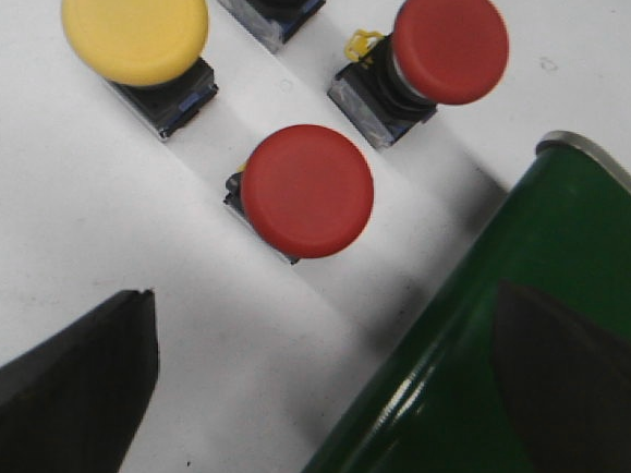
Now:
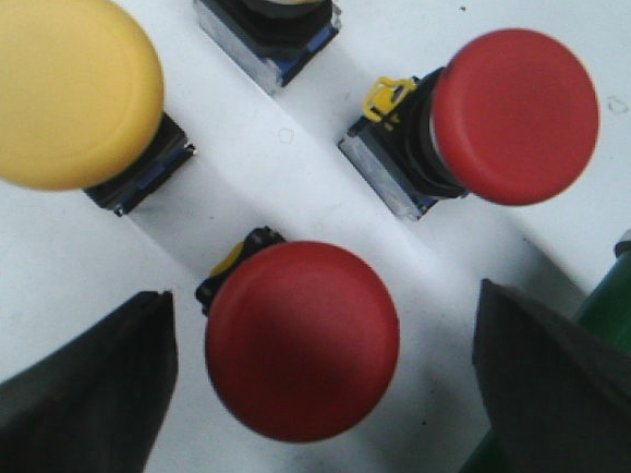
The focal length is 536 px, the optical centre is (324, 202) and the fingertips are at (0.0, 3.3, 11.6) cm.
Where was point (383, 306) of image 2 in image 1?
[362, 169]
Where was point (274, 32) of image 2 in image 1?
out of view
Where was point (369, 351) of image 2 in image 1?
[352, 198]
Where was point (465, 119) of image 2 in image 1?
[415, 43]
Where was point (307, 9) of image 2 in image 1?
out of view
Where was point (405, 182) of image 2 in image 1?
[380, 111]
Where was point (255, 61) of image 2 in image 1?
[262, 23]
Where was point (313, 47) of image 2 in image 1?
[306, 9]
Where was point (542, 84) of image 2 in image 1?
[466, 19]
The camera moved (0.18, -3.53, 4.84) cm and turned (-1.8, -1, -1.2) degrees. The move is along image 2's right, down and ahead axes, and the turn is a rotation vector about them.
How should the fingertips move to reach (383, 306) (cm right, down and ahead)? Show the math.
In image 1: (362, 169)
Lens distortion: small
Corrected for the turn = (362, 169) rotated by (1.8, 1, 1.2) degrees = (372, 153)
Disparity in y = 153 - 306 = -153 px
Pixels from centre = 153 - 202 = -49 px
Depth = (focal length × move down - pixels from centre × move ahead) / disparity = (536 × (-3.53) - (-49) × 4.84) / (-153) = (-1892.08 - (-237.16)) / (-153) = -1654.92 / (-153) = 10.8 cm
Right of the camera = (x - centre x) × depth / focal length = (383 - 324) × 10.8 / 536 = 1.2 cm
Down from the camera = (y - centre y) × depth / focal length = (306 - 202) × 10.8 / 536 = 2.1 cm
Offset = (right, down, depth) - fingertips = (1.2, 2.1, 10.8) - (0.0, 3.3, 11.6) = (1.2, -1.2, -0.8) cm
If I closed now, would that point be between the fingertips? maybe
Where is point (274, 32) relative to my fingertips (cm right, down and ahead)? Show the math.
In image 1: out of view, so can't triangulate
Estimated depth ≈ 14.6 cm
Right of the camera = (x - centre x) × depth / focal length = (274 - 324) × 14.6 / 536 = -1.4 cm
Down from the camera = (y - centre y) × depth / focal length = (32 - 202) × 14.6 / 536 = -4.6 cm
Offset = (right, down, depth) - fingertips = (-1.4, -4.6, 14.6) - (0.0, 3.3, 11.6) = (-1.4, -7.9, 3.0) cm
If I closed now, would that point be between the fingertips? no
